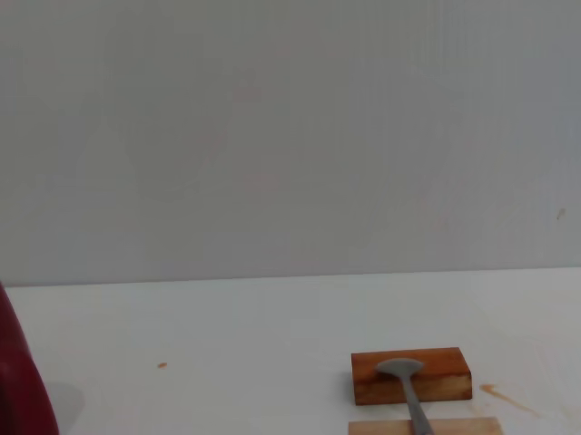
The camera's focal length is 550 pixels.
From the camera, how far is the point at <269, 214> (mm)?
Around 472 millimetres.
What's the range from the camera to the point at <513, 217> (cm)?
Close to 44.0 centimetres.
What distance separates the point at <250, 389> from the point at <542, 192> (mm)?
About 272 millimetres apart.
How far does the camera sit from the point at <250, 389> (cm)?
Maybe 31.6 centimetres.
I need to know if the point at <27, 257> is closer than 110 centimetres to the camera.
Yes
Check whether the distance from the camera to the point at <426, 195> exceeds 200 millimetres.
Yes
